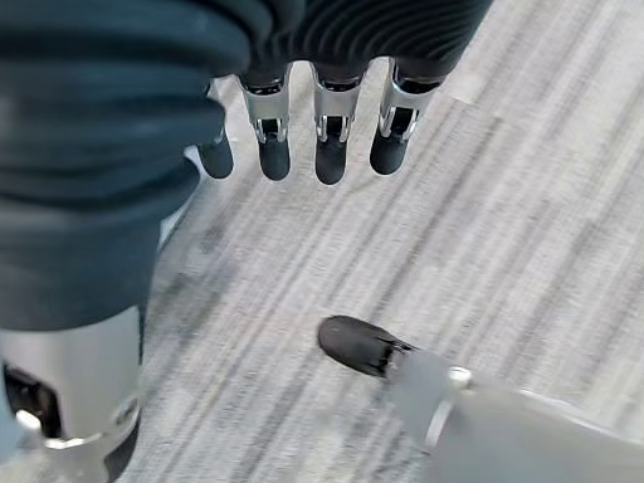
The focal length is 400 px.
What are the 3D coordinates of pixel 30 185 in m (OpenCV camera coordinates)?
(-0.030, -0.006, 0.040)

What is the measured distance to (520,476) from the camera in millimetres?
117

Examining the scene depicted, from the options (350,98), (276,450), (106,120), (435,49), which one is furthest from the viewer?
(276,450)

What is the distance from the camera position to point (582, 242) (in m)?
0.58

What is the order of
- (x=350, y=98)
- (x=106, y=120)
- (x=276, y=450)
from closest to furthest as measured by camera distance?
(x=106, y=120)
(x=350, y=98)
(x=276, y=450)

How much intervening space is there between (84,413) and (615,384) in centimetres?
65.7

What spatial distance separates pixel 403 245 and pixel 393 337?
148mm

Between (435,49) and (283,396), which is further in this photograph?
(283,396)

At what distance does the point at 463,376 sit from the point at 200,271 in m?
0.41

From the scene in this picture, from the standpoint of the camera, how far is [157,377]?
56.6 cm

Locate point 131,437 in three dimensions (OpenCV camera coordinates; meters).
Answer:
(-0.043, 0.044, 0.084)

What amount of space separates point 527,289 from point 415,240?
6.53 inches

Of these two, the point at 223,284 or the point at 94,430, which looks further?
the point at 223,284

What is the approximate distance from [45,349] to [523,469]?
0.13 m

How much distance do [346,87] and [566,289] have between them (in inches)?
22.19

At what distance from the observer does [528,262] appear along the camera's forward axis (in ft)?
1.90

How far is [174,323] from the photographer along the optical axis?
584mm

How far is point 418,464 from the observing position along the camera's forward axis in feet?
1.68

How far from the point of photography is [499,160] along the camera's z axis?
61.4cm

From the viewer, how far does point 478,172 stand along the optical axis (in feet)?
2.01

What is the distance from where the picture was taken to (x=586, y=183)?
600 millimetres

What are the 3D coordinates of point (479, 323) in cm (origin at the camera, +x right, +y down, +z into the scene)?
(21.8, 11.5, 56.0)

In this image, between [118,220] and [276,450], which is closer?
[118,220]
